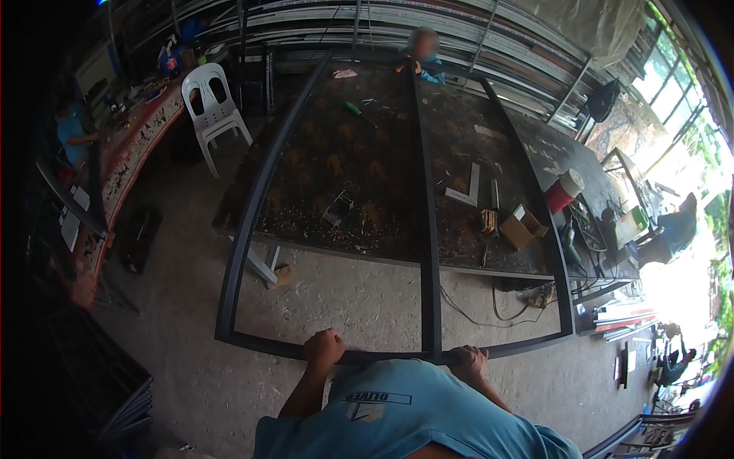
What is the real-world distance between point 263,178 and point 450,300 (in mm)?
1244

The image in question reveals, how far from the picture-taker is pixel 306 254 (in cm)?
137.9

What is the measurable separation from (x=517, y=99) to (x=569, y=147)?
0.902 meters

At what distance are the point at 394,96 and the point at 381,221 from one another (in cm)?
75.7

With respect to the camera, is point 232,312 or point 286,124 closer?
point 232,312

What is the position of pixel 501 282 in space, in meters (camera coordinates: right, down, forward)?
(0.805, 0.402, 1.509)

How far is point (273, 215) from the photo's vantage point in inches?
26.80

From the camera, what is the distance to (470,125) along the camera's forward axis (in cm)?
110.5

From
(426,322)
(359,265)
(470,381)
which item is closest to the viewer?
(470,381)

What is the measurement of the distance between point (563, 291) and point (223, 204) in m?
1.275

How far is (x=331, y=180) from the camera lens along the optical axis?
78.9 cm

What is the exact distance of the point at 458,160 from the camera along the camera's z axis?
37.18 inches

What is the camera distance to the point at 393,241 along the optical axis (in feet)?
2.330

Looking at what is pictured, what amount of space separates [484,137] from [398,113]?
45.6cm

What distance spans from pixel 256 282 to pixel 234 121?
1.164 meters

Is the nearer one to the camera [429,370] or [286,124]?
[429,370]

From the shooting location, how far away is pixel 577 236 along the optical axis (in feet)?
2.759

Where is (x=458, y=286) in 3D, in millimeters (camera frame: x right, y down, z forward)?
(454, 391, 1445)

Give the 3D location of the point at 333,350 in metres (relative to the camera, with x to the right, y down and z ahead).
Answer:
(-0.123, 0.282, 0.469)

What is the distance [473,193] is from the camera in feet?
2.832

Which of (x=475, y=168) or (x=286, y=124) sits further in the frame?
(x=475, y=168)

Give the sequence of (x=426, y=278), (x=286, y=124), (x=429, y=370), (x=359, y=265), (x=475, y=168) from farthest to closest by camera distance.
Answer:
1. (x=359, y=265)
2. (x=475, y=168)
3. (x=286, y=124)
4. (x=426, y=278)
5. (x=429, y=370)

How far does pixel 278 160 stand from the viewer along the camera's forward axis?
783 mm
